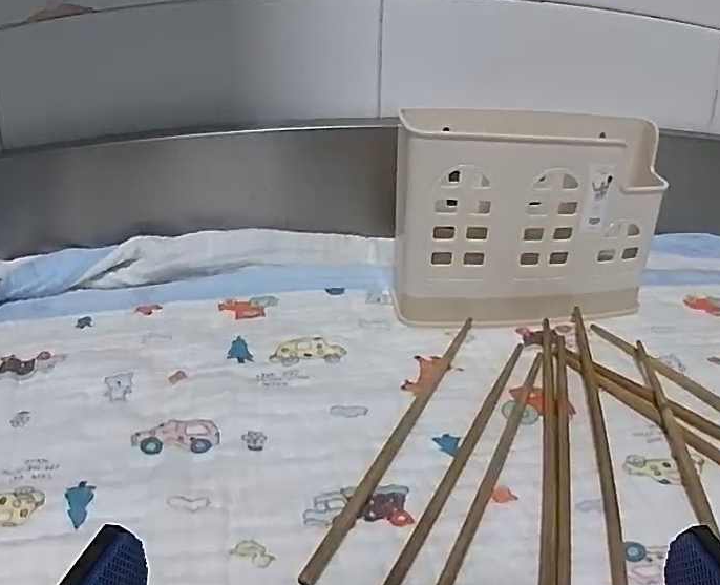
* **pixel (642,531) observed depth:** 29.1 centimeters
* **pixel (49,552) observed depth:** 27.8 centimeters
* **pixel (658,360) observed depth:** 40.9 centimeters
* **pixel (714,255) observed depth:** 57.5 centimeters
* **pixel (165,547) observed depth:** 28.7 centimeters
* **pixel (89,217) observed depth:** 50.9 centimeters
